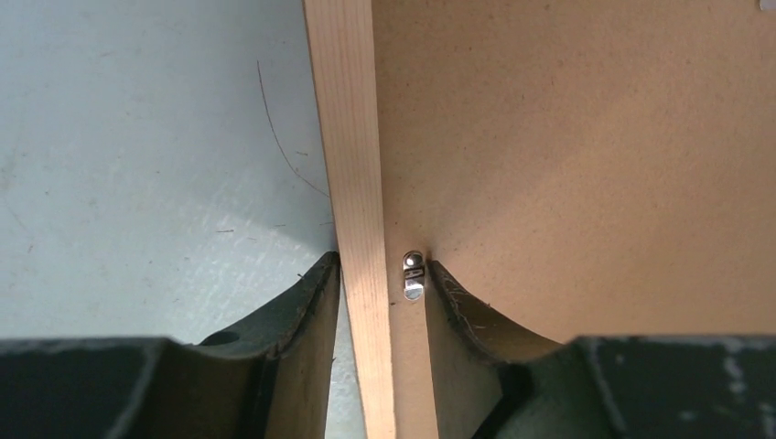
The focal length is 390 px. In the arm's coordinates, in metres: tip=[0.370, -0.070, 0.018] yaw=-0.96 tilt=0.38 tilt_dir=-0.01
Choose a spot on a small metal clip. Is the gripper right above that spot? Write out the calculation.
Small metal clip: pixel (413, 262)
Where the gripper would land: (385, 267)
Error right in the picture ≈ 0.010 m
Error up in the picture ≈ 0.003 m
Picture right, in the arm's axes = (cos(yaw), sin(yaw)) = (cos(-0.96), sin(-0.96)) = (0.574, -0.819)
Picture up, in the arm's axes = (-sin(yaw), cos(yaw)) = (0.819, 0.574)
Move = error right × picture right + error up × picture up = 0.010 × (0.574, -0.819) + 0.003 × (0.819, 0.574) = (0.008, -0.006) m
New position = tip + move = (0.370, -0.070) + (0.008, -0.006) = (0.378, -0.076) m
Length of the move = √(0.008² + (-0.006)²) = 0.010 m
Lined up (within 0.02 m)? 0.010 < 0.02, so yes
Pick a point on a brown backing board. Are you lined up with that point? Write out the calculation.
Brown backing board: pixel (577, 113)
Where the gripper would land: (385, 267)
Error right in the picture ≈ 0.063 m
Error up in the picture ≈ 0.057 m
Picture right, in the arm's axes = (cos(yaw), sin(yaw)) = (cos(-0.96), sin(-0.96)) = (0.574, -0.819)
Picture up, in the arm's axes = (-sin(yaw), cos(yaw)) = (0.819, 0.574)
Move = error right × picture right + error up × picture up = 0.063 × (0.574, -0.819) + 0.057 × (0.819, 0.574) = (0.083, -0.019) m
New position = tip + move = (0.370, -0.070) + (0.083, -0.019) = (0.453, -0.089) m
Length of the move = √(0.083² + (-0.019)²) = 0.085 m
Lined up (within 0.02 m)? 0.085 ≥ 0.02, so no
